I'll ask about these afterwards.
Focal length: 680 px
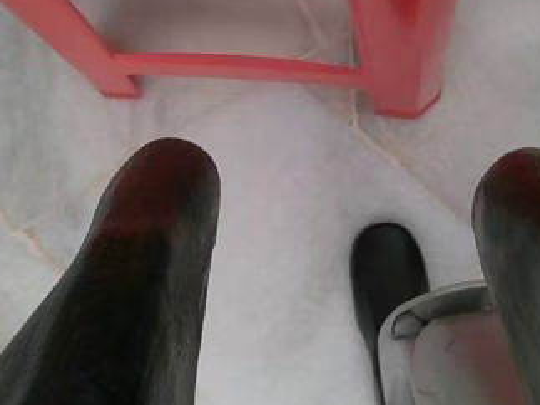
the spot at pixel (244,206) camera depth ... 65.6 cm
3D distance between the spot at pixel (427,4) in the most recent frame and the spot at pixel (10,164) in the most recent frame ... 48.0 cm
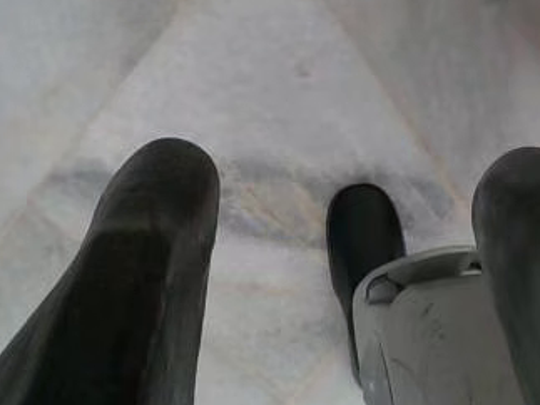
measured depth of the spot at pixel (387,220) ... 62.1 cm
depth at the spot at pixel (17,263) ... 67.8 cm
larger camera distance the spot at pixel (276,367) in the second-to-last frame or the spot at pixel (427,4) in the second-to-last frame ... the spot at pixel (276,367) in the second-to-last frame
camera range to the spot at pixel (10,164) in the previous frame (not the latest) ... 68.4 cm
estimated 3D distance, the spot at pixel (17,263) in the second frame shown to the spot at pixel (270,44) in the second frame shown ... 32.7 cm
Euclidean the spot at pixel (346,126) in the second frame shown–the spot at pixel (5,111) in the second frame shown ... 33.5 cm
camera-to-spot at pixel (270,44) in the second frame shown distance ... 64.2 cm
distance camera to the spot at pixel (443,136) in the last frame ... 63.1 cm
